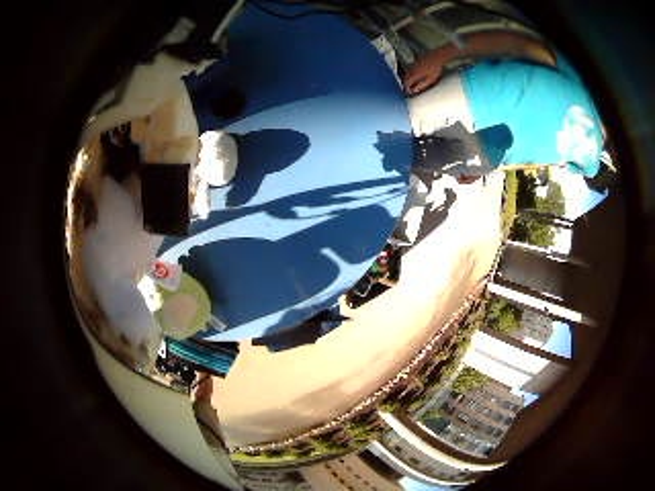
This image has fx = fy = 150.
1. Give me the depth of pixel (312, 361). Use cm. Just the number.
140.3
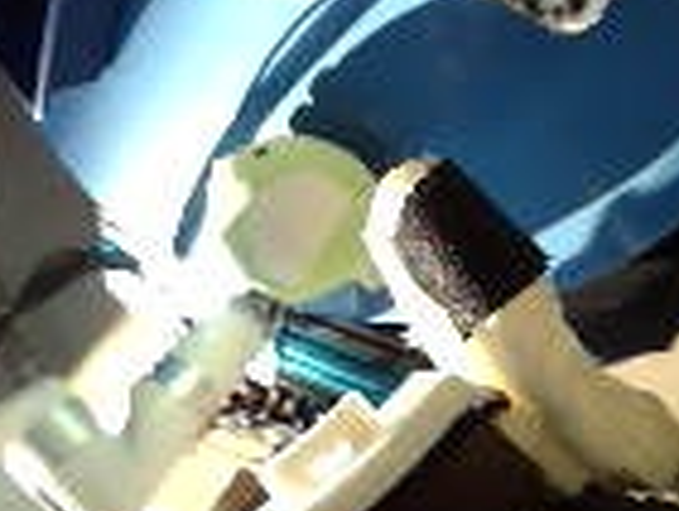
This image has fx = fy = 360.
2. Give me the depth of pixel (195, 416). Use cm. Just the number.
38.8
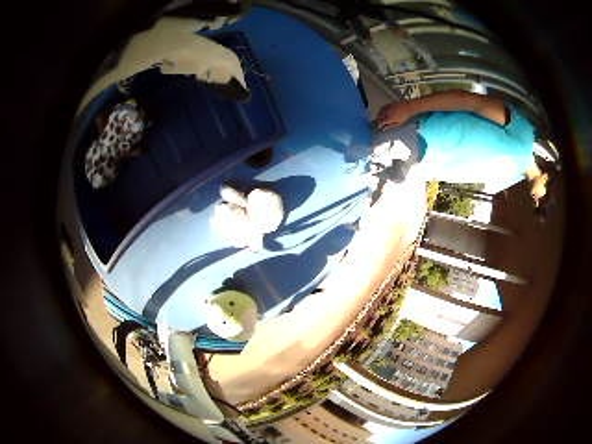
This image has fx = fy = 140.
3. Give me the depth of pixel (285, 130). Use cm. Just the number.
20.4
